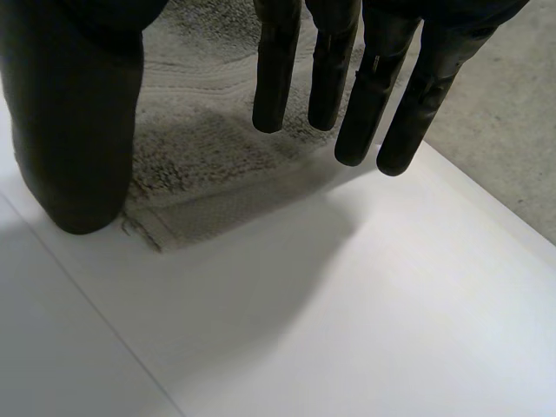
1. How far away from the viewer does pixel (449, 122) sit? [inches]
It's roughly 20.2in from the lens.
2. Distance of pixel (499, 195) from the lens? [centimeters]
50.3cm from the camera.
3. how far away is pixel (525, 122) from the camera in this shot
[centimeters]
Depth: 46.7cm.
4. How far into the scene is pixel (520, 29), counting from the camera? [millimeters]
444mm or so.
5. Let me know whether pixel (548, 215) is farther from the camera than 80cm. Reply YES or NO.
NO
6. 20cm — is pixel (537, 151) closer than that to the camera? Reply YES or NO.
NO
